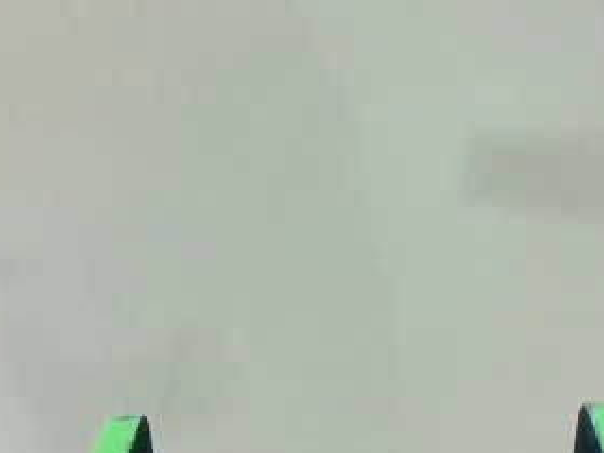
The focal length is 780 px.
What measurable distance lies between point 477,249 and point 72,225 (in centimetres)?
21.6

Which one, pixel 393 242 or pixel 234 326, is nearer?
pixel 393 242

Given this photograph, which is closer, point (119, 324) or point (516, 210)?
point (516, 210)

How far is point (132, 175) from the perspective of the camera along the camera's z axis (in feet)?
1.289

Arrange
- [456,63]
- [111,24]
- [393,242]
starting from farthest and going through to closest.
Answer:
1. [111,24]
2. [393,242]
3. [456,63]

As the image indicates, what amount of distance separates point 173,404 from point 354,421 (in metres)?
0.103

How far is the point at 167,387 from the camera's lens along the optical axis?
16.41 inches

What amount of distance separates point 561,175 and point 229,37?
16.3 cm

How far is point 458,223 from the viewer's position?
1.112ft

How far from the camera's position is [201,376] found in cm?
40.7

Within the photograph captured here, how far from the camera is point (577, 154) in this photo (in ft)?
1.029

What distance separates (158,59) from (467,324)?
19.4 centimetres

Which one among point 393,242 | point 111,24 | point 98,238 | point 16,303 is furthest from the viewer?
point 16,303

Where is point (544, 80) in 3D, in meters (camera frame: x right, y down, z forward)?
(0.101, -0.061, 0.312)

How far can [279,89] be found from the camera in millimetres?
354

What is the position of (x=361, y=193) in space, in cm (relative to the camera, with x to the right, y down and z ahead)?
(2.7, -1.5, 35.2)

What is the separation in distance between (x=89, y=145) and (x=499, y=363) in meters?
0.233

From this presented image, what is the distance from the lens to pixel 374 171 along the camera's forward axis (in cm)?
34.8

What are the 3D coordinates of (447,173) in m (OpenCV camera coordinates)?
(0.063, -0.023, 0.335)

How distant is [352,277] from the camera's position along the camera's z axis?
1.191 feet

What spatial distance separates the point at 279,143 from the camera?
0.360m

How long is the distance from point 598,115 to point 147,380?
10.67 inches
